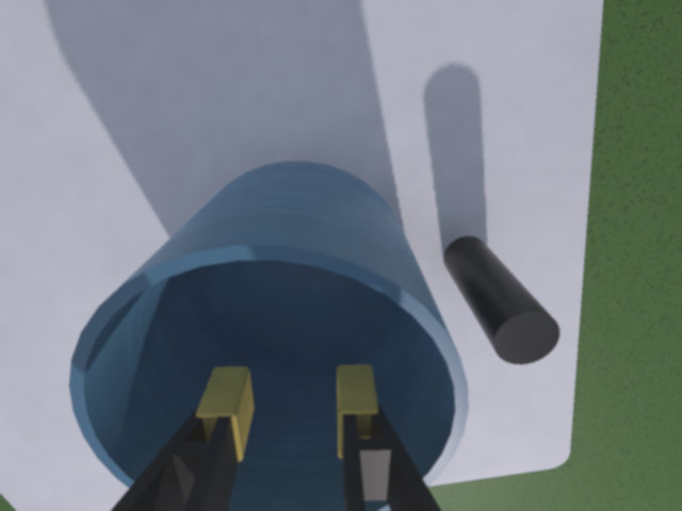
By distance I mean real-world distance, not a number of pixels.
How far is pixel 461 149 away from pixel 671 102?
0.075 meters

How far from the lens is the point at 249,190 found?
10.6 cm

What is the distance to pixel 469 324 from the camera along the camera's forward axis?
17.0cm

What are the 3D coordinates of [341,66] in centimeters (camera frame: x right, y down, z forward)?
(0.0, -6.3, 12.6)

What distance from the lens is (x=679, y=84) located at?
5.18 inches

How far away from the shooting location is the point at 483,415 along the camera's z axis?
195mm

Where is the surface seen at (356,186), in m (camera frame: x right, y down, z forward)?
(0.005, -0.023, 0.127)

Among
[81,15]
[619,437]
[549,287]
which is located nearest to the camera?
[81,15]

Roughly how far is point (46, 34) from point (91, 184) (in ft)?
0.161

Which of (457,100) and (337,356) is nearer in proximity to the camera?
(457,100)

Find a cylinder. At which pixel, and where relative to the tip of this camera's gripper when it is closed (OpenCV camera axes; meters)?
[501, 302], offset (0.060, -0.024, 0.002)

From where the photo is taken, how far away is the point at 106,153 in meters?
0.137

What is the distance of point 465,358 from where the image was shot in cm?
17.9

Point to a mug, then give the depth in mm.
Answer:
[274, 338], 167 mm

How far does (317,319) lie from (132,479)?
86mm

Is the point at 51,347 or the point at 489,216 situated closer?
the point at 489,216

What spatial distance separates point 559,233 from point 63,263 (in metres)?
0.204

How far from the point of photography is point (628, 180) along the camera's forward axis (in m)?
0.146

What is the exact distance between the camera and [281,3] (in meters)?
0.118
